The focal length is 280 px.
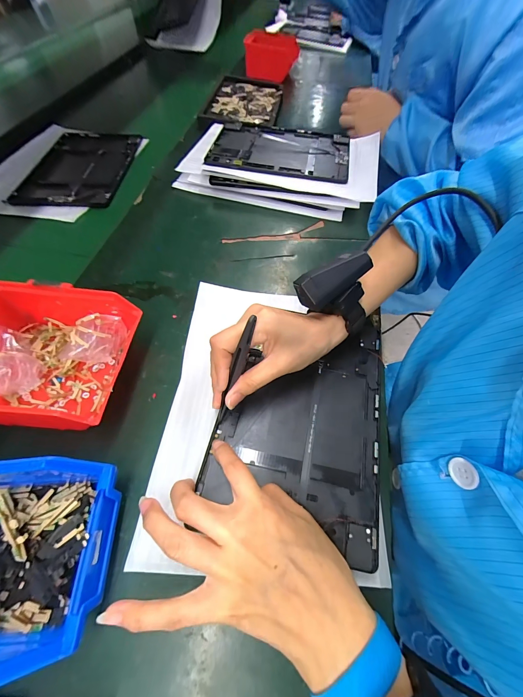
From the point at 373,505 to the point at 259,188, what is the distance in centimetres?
46.2

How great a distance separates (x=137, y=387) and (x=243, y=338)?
5.54 inches

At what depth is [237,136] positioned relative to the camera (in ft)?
1.679

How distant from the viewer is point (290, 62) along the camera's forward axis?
717 millimetres

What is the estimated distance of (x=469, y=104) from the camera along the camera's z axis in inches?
15.74

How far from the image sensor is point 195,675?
0.184 meters

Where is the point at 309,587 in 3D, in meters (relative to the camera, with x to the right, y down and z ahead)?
(0.030, 0.143, 0.163)

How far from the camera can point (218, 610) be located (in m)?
0.168

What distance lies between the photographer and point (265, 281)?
37.2 centimetres

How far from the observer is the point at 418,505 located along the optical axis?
216mm

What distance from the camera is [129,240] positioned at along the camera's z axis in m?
0.412

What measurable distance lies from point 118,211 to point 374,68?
3.592ft

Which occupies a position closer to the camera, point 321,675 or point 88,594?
point 321,675

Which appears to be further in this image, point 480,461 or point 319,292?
point 319,292

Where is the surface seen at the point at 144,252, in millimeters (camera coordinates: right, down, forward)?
(-161, -133, 402)

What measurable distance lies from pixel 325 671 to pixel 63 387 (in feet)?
0.993

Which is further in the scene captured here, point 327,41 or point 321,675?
point 327,41

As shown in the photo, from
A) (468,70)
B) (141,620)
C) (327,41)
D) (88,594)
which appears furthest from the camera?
(327,41)

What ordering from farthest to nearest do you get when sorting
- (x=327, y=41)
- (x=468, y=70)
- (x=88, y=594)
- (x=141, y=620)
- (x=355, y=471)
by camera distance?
(x=327, y=41), (x=468, y=70), (x=355, y=471), (x=88, y=594), (x=141, y=620)

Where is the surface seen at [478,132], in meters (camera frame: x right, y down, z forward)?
(0.325, -0.321, 0.397)

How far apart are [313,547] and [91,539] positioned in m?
0.152

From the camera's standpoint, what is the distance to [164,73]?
865 mm

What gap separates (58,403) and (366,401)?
0.993ft
